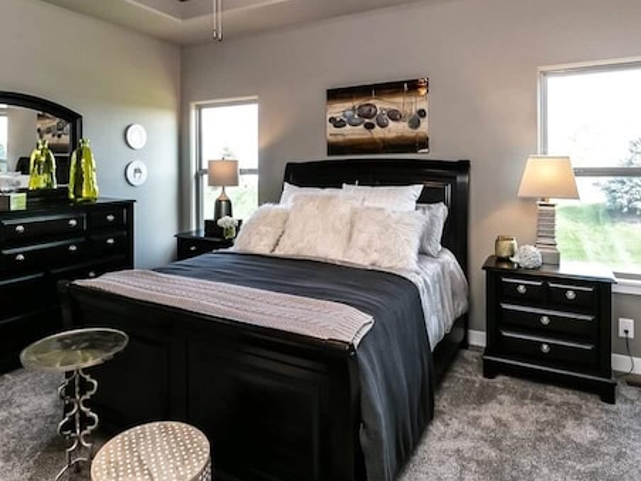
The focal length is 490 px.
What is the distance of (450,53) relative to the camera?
12.2 ft

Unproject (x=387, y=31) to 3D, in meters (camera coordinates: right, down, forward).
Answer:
(0.53, -1.68, 3.90)

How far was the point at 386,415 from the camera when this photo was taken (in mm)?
1892

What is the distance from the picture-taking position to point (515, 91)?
3542 mm

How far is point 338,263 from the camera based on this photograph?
2.97 m

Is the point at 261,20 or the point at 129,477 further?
the point at 261,20

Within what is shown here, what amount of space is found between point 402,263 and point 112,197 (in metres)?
2.79

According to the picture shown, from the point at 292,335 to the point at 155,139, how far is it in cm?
361

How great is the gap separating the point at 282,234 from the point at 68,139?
2.06 metres

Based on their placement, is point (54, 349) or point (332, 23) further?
point (332, 23)

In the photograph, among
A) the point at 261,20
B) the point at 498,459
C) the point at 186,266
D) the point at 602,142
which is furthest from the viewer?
the point at 261,20

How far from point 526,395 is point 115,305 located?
2367 mm

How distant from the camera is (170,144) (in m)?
4.89

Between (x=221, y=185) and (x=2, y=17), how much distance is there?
2.07 metres

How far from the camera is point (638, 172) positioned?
10.9 ft

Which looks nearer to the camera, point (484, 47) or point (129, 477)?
point (129, 477)

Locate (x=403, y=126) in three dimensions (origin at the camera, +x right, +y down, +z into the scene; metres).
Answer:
(0.65, -0.91, 3.91)

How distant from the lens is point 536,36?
11.3ft

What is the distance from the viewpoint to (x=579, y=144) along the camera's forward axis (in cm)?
349

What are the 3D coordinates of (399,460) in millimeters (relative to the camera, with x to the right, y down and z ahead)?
(316, 898, 2062)

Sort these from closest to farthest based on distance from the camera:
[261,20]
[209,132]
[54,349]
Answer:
[54,349] < [261,20] < [209,132]

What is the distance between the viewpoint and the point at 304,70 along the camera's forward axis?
168 inches

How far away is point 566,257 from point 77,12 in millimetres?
4257
